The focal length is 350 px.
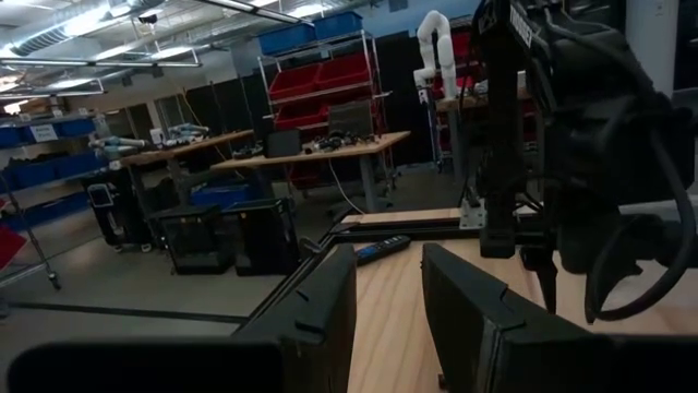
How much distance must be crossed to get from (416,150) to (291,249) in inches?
75.39

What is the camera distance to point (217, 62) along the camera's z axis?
16.786 ft

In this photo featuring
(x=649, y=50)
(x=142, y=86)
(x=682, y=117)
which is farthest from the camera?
(x=142, y=86)

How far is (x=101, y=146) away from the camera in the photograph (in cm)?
339.2

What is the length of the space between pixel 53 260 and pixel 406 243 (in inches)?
187.83

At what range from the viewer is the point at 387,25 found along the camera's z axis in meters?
4.208

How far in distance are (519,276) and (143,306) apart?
272.3 centimetres

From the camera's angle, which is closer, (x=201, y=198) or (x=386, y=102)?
(x=201, y=198)

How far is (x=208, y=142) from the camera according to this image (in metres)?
3.492

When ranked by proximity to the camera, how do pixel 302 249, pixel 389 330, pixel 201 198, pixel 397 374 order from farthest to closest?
1. pixel 201 198
2. pixel 302 249
3. pixel 389 330
4. pixel 397 374

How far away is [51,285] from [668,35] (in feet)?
23.235

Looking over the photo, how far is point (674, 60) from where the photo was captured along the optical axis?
13.719 ft

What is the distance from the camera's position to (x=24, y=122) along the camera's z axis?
14.503 ft

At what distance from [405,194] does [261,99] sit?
2.391m

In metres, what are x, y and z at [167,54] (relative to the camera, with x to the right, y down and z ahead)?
(-2.741, -2.169, 5.222)

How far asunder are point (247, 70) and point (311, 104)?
186.9 cm

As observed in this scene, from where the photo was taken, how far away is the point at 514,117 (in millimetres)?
572

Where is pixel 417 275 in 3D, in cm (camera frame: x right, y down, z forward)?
(11.6, 13.4, 62.3)

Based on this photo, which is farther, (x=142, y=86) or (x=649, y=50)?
(x=142, y=86)

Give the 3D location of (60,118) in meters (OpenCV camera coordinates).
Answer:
(-3.945, -1.100, 4.738)

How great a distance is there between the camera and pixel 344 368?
8.1 centimetres

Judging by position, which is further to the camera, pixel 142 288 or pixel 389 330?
pixel 142 288

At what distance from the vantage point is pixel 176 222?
9.299 ft
